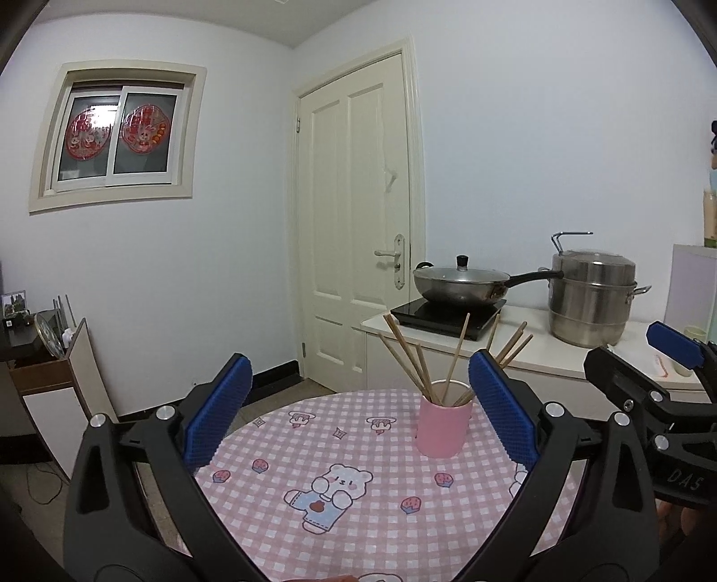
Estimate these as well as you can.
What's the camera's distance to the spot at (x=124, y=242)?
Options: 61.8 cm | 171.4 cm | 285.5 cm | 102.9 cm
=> 102.9 cm
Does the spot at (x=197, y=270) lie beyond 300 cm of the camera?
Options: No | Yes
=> No
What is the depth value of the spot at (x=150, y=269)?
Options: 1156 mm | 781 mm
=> 1156 mm
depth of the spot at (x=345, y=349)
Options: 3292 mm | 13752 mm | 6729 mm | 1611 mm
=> 1611 mm
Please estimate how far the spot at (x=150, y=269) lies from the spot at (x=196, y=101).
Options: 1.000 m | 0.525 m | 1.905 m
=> 1.000 m
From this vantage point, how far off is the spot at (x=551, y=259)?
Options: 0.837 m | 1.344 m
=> 0.837 m
